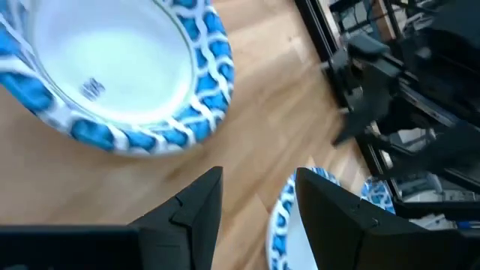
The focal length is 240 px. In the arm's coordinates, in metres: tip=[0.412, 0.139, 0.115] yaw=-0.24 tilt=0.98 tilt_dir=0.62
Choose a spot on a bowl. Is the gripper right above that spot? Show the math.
Bowl: at (117, 64)
Where the gripper would land: (143, 198)
Offset right in the picture ≈ -0.039 m
Offset up in the picture ≈ 0.106 m
Picture right, in the arm's axes = (cos(yaw), sin(yaw)) = (cos(-0.24), sin(-0.24)) = (0.971, -0.238)
Picture up, in the arm's axes = (-sin(yaw), cos(yaw)) = (0.238, 0.971)
Move = offset right × picture right + offset up × picture up = -0.039 × (0.971, -0.238) + 0.106 × (0.238, 0.971) = (-0.013, 0.112) m
Target = tip + move = (0.412, 0.139) + (-0.013, 0.112) = (0.399, 0.251) m
Distance to move = √((-0.013)² + 0.112²) = 0.113 m
Lined up (within 0.02 m)? 0.113 ≥ 0.02, so no
